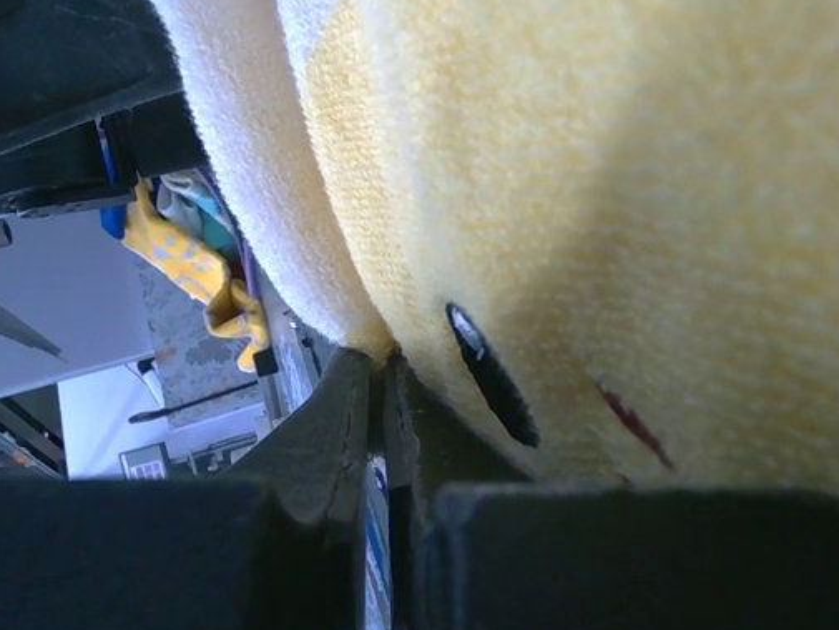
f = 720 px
Query: how far the cloth near (640, 102) from gripper fingers
a: 18 cm b: 9 cm
Result: b: 9 cm
